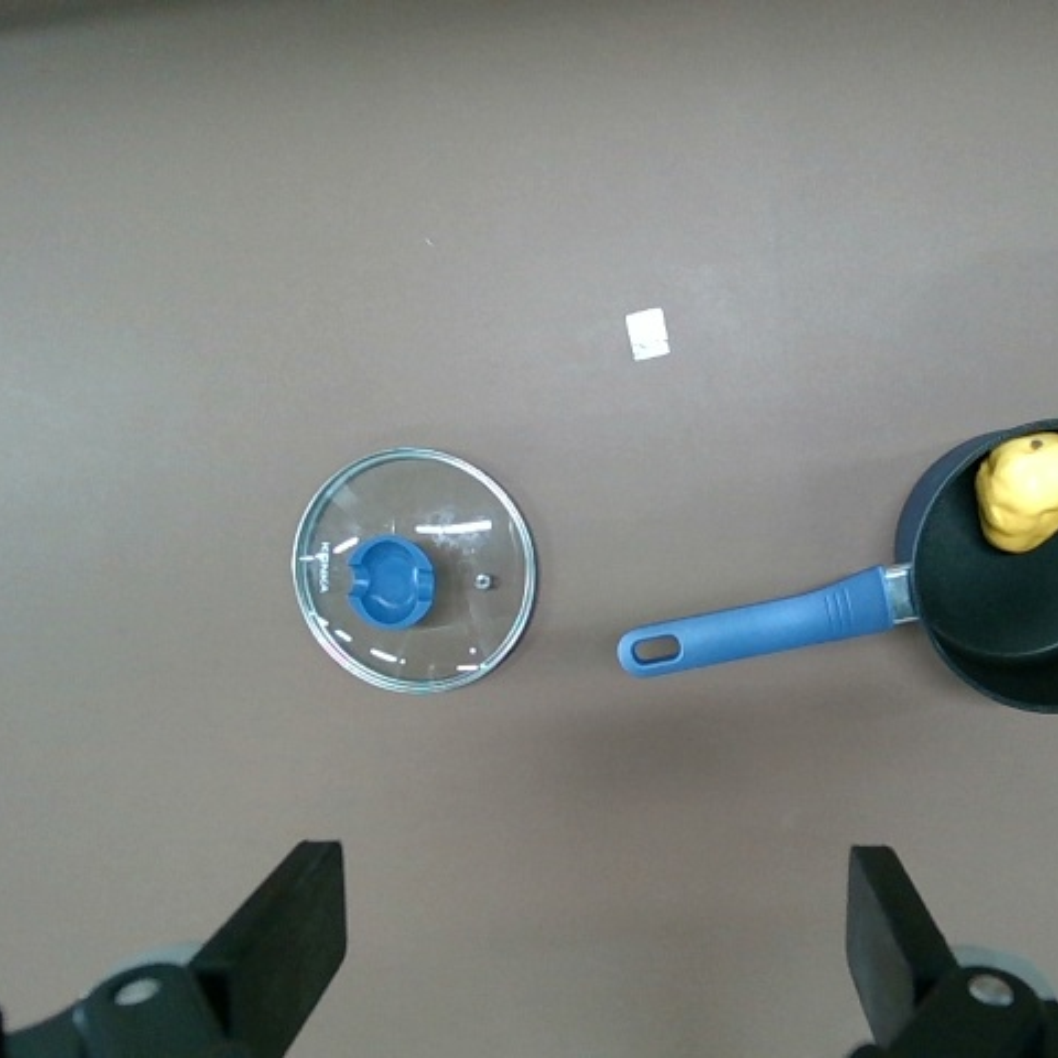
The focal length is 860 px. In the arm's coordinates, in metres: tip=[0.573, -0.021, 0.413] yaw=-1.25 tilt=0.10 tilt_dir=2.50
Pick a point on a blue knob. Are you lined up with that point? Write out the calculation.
Blue knob: pixel (391, 571)
Where the gripper would land: (690, 540)
Gap right in the picture ≈ -0.189 m
Gap up in the picture ≈ -0.010 m
Picture right, in the arm's axes = (cos(yaw), sin(yaw)) = (cos(-1.25), sin(-1.25)) = (0.315, -0.949)
Picture up, in the arm's axes = (-sin(yaw), cos(yaw)) = (0.949, 0.315)
Move = gap right * picture right + gap up * picture up = -0.189 * (0.315, -0.949) + (-0.010) * (0.949, 0.315) = (-0.069, 0.176) m
Target = tip + move = (0.573, -0.021) + (-0.069, 0.176) = (0.504, 0.155) m
Length of the move = sqrt((-0.069)^2 + 0.176^2) = 0.189 m
Lined up (within 0.02 m)? 0.189 >= 0.02, so no
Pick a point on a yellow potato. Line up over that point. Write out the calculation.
Yellow potato: pixel (1032, 474)
Where the gripper would land: (690, 540)
Gap right in the picture ≈ 0.191 m
Gap up in the picture ≈ 0.048 m
Picture right, in the arm's axes = (cos(yaw), sin(yaw)) = (cos(-1.25), sin(-1.25)) = (0.315, -0.949)
Picture up, in the arm's axes = (-sin(yaw), cos(yaw)) = (0.949, 0.315)
Move = gap right * picture right + gap up * picture up = 0.191 * (0.315, -0.949) + 0.048 * (0.949, 0.315) = (0.106, -0.166) m
Target = tip + move = (0.573, -0.021) + (0.106, -0.166) = (0.679, -0.187) m
Length of the move = sqrt(0.106^2 + (-0.166)^2) = 0.197 m
Already lined up (within 0.02 m)? 0.197 >= 0.02, so no
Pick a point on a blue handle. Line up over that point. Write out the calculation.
Blue handle: pixel (851, 607)
Where the gripper would land: (690, 540)
Gap right in the picture ≈ 0.096 m
Gap up in the picture ≈ -0.027 m
Picture right, in the arm's axes = (cos(yaw), sin(yaw)) = (cos(-1.25), sin(-1.25)) = (0.315, -0.949)
Picture up, in the arm's axes = (-sin(yaw), cos(yaw)) = (0.949, 0.315)
Move = gap right * picture right + gap up * picture up = 0.096 * (0.315, -0.949) + (-0.027) * (0.949, 0.315) = (0.005, -0.100) m
Target = tip + move = (0.573, -0.021) + (0.005, -0.100) = (0.578, -0.121) m
Length of the move = sqrt(0.005^2 + (-0.100)^2) = 0.100 m
Already lined up (within 0.02 m)? 0.100 >= 0.02, so no
